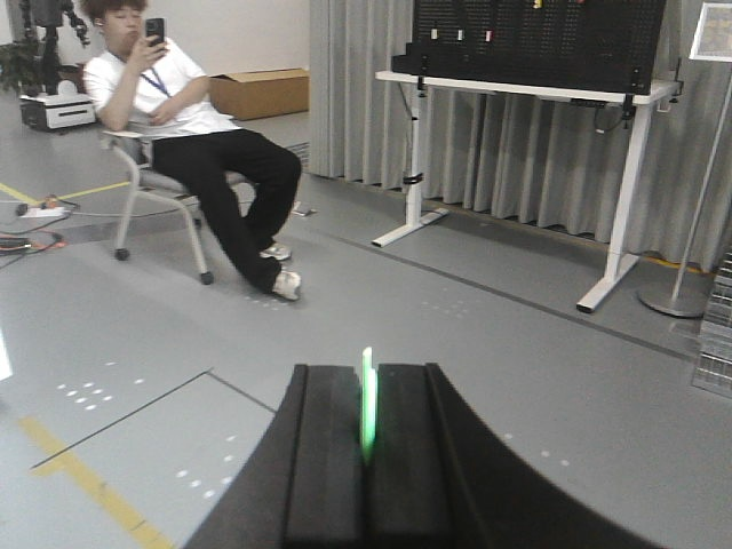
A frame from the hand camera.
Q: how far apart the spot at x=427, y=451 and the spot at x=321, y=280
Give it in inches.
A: around 92.9 inches
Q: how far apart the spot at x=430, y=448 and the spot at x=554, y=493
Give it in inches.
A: around 0.9 inches
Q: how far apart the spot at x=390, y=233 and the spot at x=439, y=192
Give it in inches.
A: around 24.0 inches
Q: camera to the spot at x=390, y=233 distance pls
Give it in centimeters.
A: around 290.8 centimeters
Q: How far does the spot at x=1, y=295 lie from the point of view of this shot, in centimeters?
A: around 228.0 centimeters
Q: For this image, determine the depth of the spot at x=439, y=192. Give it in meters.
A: around 3.360 meters
